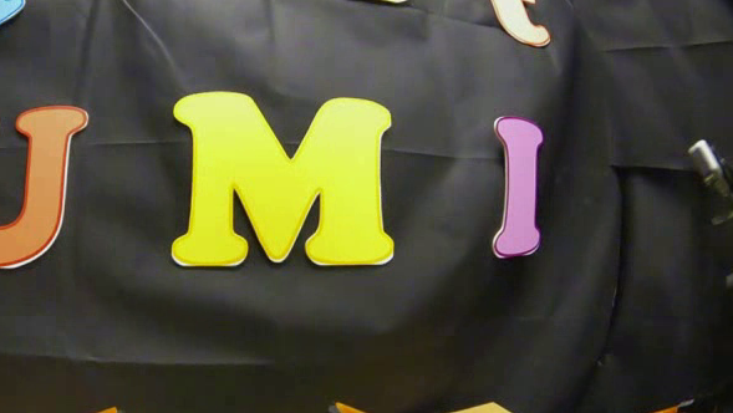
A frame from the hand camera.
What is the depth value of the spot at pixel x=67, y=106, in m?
0.456 metres.
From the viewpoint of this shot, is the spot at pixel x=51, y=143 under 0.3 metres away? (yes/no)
No.
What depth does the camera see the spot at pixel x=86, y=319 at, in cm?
43.4 centimetres.
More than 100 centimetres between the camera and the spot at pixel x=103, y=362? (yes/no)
No.
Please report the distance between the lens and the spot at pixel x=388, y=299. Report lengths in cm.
62.5 centimetres.
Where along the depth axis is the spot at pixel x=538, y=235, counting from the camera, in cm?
77.0 centimetres.
